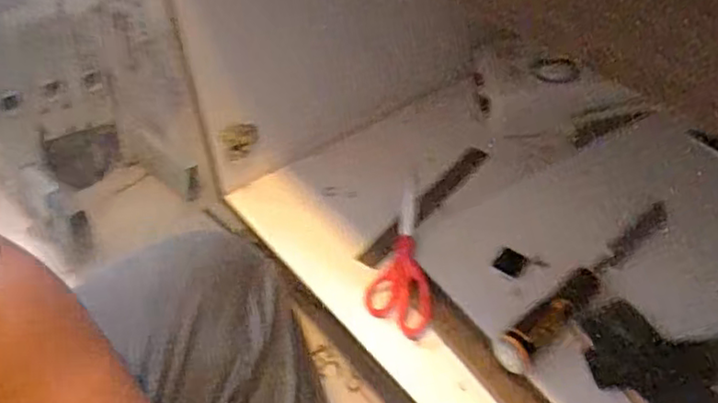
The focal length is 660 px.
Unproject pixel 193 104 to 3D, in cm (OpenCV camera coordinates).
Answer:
(-26.6, -15.6, 105.6)

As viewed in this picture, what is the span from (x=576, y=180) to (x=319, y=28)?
1.354 ft

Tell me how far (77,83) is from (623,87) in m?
0.815

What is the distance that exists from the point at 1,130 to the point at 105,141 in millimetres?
184

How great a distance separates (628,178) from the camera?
0.740 metres

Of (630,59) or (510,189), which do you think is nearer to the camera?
(510,189)

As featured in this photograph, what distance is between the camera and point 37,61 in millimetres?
1034

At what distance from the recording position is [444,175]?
2.919 ft

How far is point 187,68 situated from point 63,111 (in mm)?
247

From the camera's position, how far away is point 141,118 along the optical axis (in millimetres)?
1085

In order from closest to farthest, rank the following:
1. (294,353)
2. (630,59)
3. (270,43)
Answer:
(294,353)
(630,59)
(270,43)

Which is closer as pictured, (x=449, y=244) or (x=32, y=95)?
(x=449, y=244)

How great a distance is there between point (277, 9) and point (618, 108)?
1.551 feet

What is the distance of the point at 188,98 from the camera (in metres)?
1.049

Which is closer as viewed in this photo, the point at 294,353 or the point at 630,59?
the point at 294,353

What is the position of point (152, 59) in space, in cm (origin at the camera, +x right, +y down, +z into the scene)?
(-31.1, -21.4, 98.9)

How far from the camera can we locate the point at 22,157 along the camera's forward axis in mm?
1147

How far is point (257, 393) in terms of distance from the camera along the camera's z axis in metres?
0.499

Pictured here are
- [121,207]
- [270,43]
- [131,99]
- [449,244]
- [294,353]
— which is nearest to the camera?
[294,353]

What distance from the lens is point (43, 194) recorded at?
100.2 cm

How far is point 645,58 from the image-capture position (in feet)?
2.778

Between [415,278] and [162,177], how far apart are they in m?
0.630

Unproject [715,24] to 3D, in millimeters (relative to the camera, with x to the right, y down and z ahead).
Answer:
(426, -212, 793)
